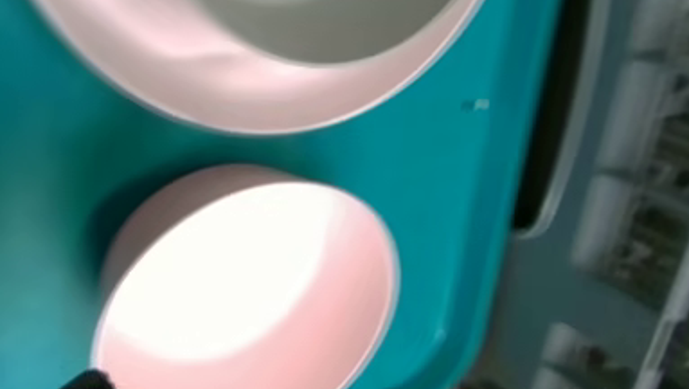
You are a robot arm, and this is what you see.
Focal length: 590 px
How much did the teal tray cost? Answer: The photo can't tell me that.
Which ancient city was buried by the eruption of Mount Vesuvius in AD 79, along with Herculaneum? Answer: Pompeii
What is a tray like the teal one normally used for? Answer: Carrying or holding items.
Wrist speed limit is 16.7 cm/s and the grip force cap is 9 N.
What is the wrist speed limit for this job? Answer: 16.7 cm/s
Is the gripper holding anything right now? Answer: Nothing that can be seen.
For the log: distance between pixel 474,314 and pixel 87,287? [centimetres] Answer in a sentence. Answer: A straight line from pixel 474,314 to pixel 87,287 would be 21.3 centimetres long.
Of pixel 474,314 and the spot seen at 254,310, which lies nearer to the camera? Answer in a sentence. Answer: Between pixel 474,314 and the spot seen at 254,310, the lens is nearest to the spot seen at 254,310.
